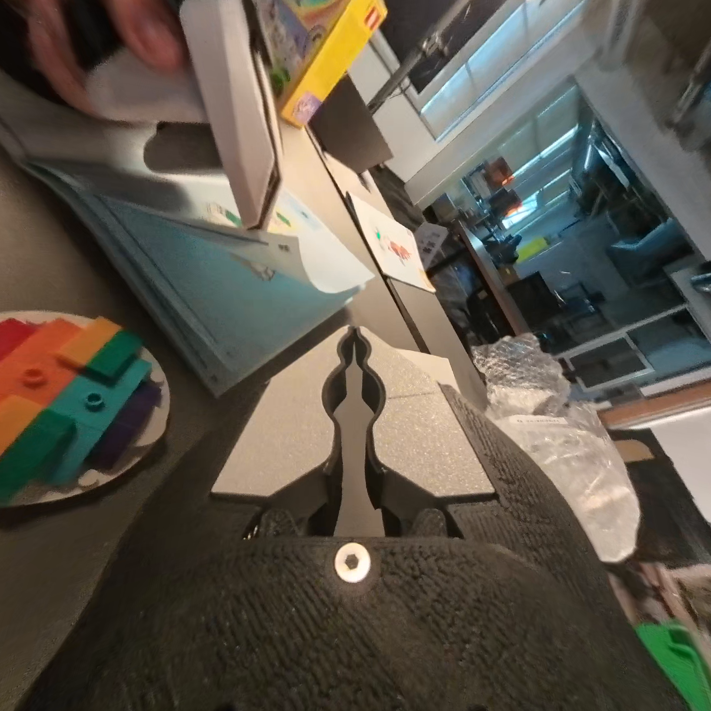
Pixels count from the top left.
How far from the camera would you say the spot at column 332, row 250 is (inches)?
About 10.6 inches.

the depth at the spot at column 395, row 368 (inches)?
About 4.1 inches.

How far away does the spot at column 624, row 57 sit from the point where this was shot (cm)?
About 343.6 centimeters.

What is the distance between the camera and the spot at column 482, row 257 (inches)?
About 89.7 inches.

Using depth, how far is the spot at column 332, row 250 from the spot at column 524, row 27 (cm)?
About 533.7 centimeters.

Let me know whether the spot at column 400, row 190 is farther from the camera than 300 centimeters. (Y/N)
Y.

